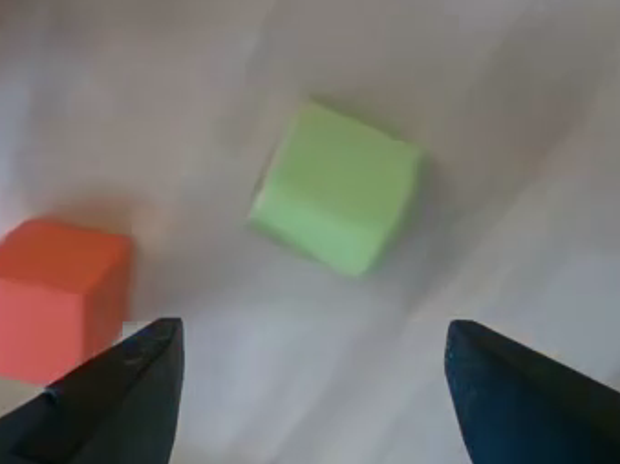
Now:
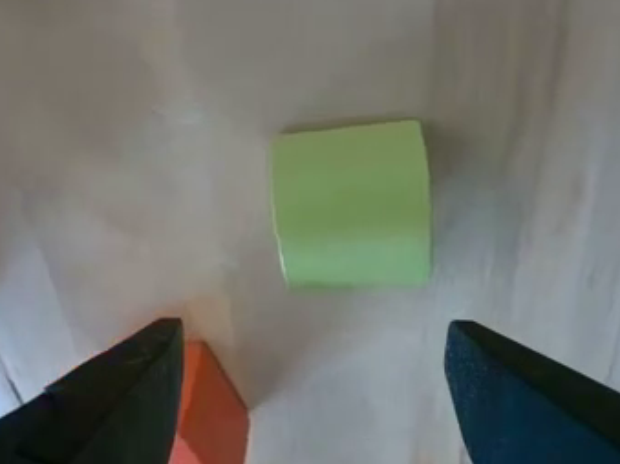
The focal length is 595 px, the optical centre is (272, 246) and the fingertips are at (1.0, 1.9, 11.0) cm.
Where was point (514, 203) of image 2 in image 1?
[447, 253]
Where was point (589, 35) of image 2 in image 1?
[573, 154]
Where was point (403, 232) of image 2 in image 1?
[364, 228]
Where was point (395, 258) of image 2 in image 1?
[348, 245]
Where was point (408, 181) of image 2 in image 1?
[387, 196]
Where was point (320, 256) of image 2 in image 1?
[293, 212]
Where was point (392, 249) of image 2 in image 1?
[349, 236]
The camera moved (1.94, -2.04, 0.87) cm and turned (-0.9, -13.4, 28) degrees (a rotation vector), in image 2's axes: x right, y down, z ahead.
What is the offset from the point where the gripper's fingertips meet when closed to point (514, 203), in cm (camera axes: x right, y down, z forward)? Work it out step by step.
Same point in image 1: (447, 253)
Lens distortion: small
With the camera's turn undone = (447, 253) rotated by (0.9, 13.4, -28) degrees = (585, 117)
Disparity in y = 117 - 203 = -86 px
Pixels from centre = 117 - 246 = -129 px
Depth = (focal length * move down - pixels from centre * move ahead) / disparity = (595 * (-2.04) - (-129) * 0.87) / (-86) = (-1213.8 - (-112.23)) / (-86) = -1101.57 / (-86) = 12.8 cm
Right of the camera = (x - centre x) * depth / focal length = (514 - 272) * 12.8 / 595 = 5.2 cm
Down from the camera = (y - centre y) * depth / focal length = (203 - 246) * 12.8 / 595 = -0.9 cm
From the fingertips = (right, down, depth) - fingertips = (5.2, -0.9, 12.8) - (1.0, 1.9, 11.0) = (4.2, -2.8, 1.8) cm
Would the fingertips close on that exact spot? no
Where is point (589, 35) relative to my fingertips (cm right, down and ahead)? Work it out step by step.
Same point in image 1: (573, 154)
Lens distortion: small
With the camera's turn undone = (573, 154) rotated by (0.9, 13.4, -28) degrees = (671, -58)
Disparity in y = -58 - 35 = -93 px
Pixels from centre = -58 - 246 = -304 px
Depth = (focal length * move down - pixels from centre * move ahead) / disparity = (595 * (-2.04) - (-304) * 0.87) / (-93) = (-1213.8 - (-264.48)) / (-93) = -949.32 / (-93) = 10.2 cm
Right of the camera = (x - centre x) * depth / focal length = (589 - 272) * 10.2 / 595 = 5.4 cm
Down from the camera = (y - centre y) * depth / focal length = (35 - 246) * 10.2 / 595 = -3.6 cm
From the fingertips = (right, down, depth) - fingertips = (5.4, -3.6, 10.2) - (1.0, 1.9, 11.0) = (4.4, -5.5, -0.8) cm
Would the fingertips close on that exact spot? no
